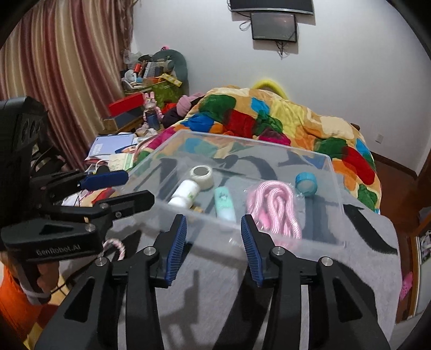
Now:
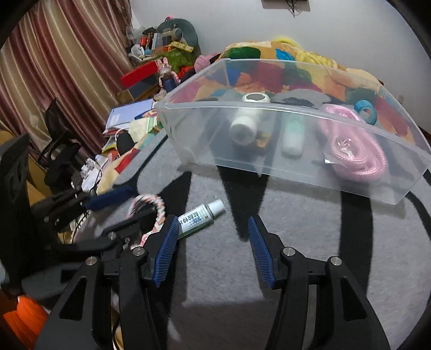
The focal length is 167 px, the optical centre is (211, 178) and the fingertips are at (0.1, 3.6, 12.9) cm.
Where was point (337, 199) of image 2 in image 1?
[243, 268]
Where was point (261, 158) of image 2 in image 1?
[191, 228]
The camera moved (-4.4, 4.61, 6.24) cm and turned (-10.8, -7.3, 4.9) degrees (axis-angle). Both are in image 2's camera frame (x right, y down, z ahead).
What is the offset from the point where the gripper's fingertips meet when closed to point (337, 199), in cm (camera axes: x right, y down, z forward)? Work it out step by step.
Match in image 1: (243, 268)
Lens distortion: too large to triangulate
Estimated depth ≈ 11.5 cm
Right of the camera ≈ 11.0 cm
Down from the camera ≈ 1.8 cm
Offset = (right, down, depth) - fingertips = (11.0, 1.8, 11.5) - (0.1, 3.6, 12.9) = (10.9, -1.8, -1.4) cm
If I closed now, would that point be between the fingertips? no
